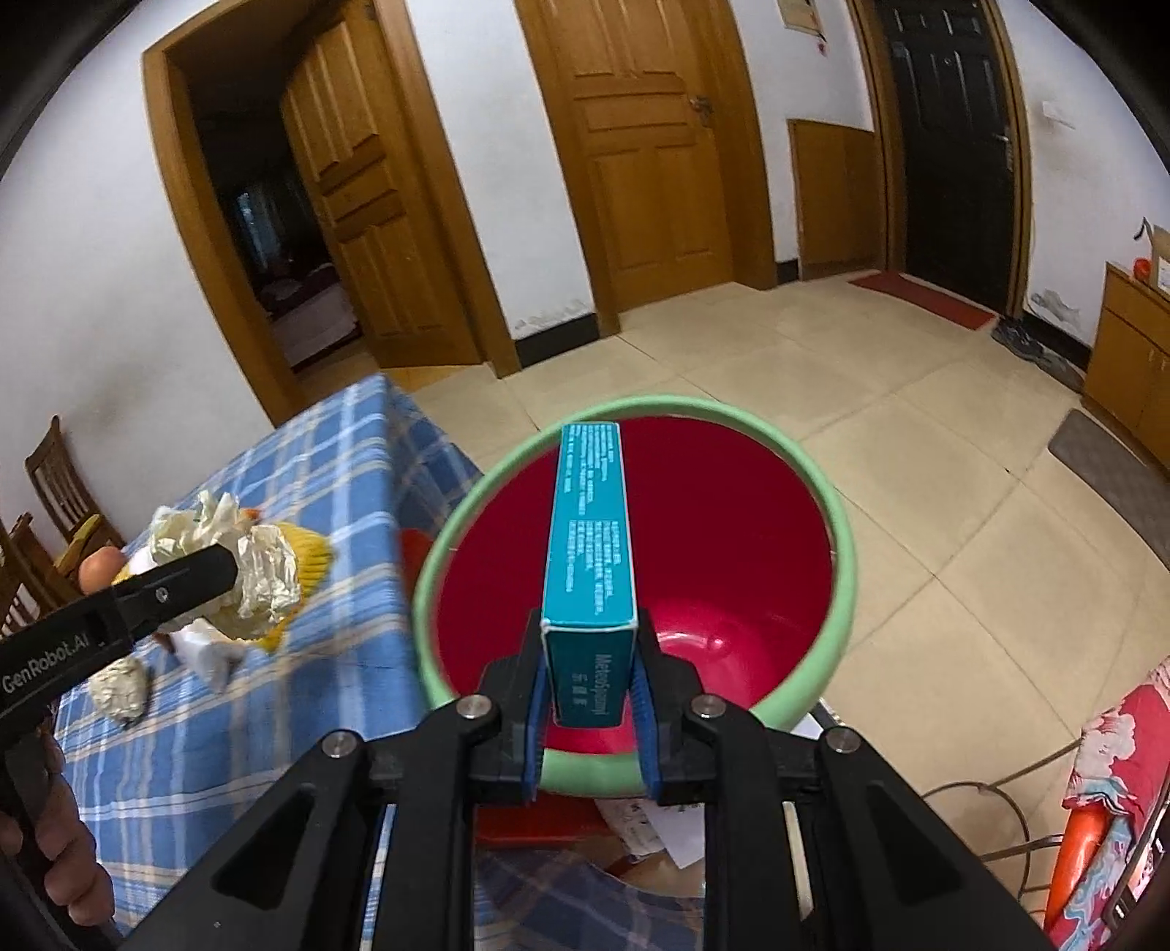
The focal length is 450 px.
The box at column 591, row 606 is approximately 19 mm in width.
